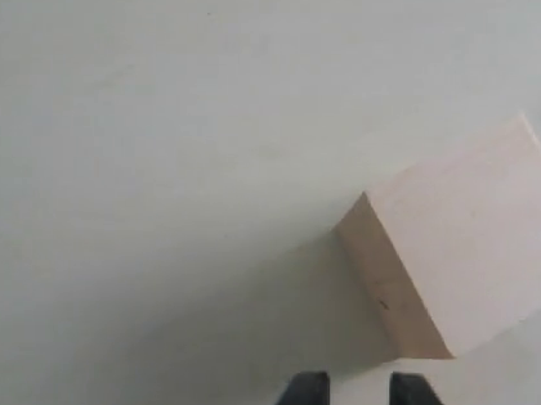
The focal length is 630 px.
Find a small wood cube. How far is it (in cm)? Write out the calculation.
Pixel: (469, 241)
Edge pixels: (425, 162), (511, 324)
Size in the image = √((511 − 425)² + (324 − 162)²) = 183 px
Physical size ≈ 7.5 cm
Distance = focal length × physical size / size in the image = 630 × 7.5 / 183 = 25.8 cm
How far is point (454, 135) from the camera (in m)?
0.35
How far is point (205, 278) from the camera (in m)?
0.31
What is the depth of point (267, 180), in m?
0.33
